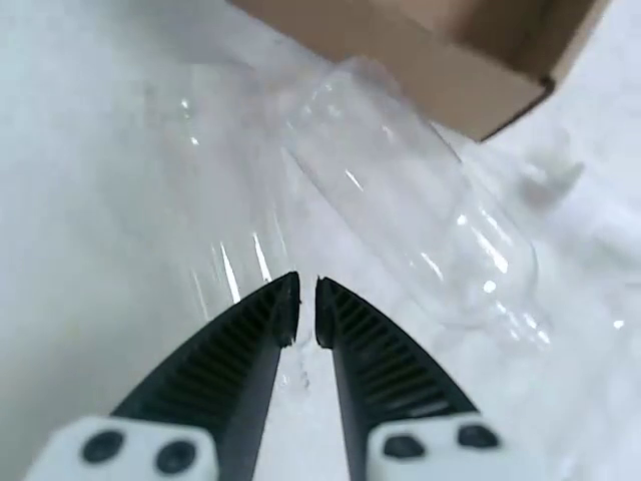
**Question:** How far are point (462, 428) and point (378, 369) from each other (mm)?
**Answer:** Approximately 24 millimeters

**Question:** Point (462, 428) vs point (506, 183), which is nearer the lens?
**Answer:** Point (462, 428)

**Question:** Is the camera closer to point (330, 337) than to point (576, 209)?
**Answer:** Yes

